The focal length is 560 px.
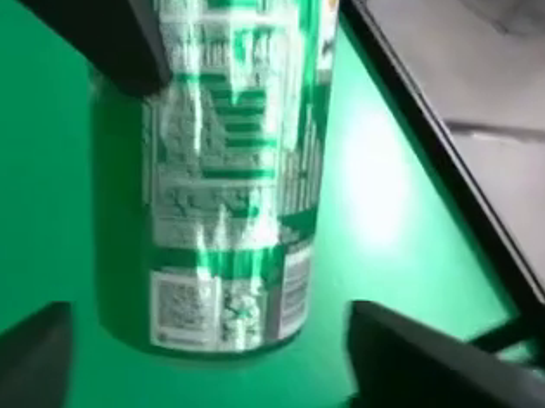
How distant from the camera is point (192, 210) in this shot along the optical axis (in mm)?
134

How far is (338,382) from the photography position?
0.35 m

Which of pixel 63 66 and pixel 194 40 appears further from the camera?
pixel 63 66

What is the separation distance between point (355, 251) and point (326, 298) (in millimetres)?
54

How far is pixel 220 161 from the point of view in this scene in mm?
133

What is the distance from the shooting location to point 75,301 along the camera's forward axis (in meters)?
0.29

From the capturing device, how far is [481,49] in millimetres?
2867

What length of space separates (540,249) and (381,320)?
7.203ft

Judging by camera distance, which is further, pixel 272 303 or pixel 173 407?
pixel 173 407

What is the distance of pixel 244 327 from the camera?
142 mm

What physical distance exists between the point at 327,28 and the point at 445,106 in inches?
93.41

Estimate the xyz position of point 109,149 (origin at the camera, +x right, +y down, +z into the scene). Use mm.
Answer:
(-41, -14, 137)

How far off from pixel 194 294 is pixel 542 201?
2.38 metres

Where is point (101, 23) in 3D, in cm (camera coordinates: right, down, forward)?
(-3.7, -3.9, 11.9)

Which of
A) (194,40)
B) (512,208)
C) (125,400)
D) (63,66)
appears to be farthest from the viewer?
(512,208)

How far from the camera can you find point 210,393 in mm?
302

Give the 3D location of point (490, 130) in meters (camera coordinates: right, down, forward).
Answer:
(0.848, -0.289, 2.452)

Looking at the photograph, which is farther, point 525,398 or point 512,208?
point 512,208

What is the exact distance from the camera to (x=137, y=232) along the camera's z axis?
137 mm

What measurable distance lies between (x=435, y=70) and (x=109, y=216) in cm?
255.6

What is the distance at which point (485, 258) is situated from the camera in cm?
49.6

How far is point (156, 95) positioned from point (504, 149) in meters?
2.45

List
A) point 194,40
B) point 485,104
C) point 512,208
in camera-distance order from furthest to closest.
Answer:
point 485,104
point 512,208
point 194,40
